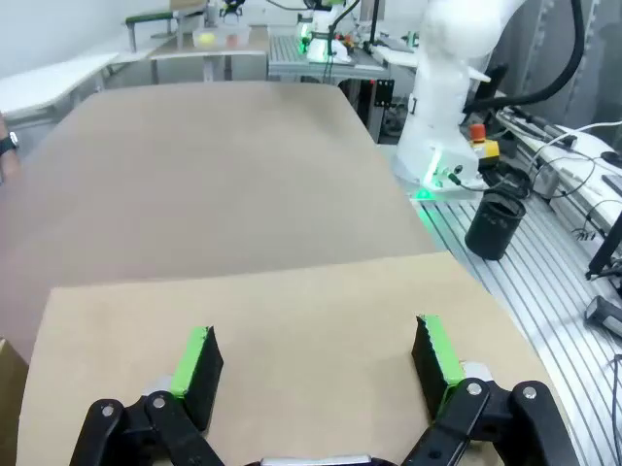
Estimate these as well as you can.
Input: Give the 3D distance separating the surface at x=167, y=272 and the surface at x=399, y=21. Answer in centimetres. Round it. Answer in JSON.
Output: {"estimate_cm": 322}
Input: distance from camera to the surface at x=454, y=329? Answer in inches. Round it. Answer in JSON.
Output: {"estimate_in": 6}
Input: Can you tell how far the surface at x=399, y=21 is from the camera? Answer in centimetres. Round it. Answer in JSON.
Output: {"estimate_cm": 267}
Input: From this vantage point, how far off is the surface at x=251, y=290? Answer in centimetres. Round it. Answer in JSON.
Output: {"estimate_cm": 18}
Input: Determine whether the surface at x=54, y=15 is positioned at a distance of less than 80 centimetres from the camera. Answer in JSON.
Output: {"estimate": false}
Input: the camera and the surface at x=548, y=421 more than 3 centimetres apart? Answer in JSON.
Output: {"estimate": true}
